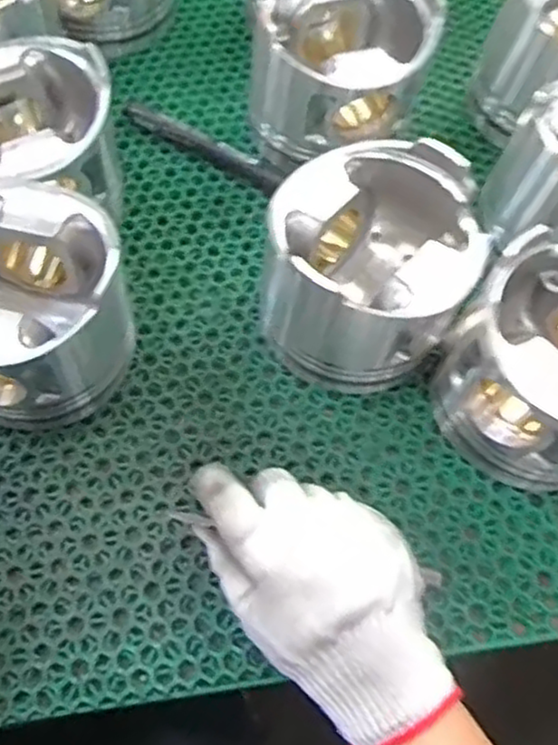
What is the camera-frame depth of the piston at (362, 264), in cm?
41.4
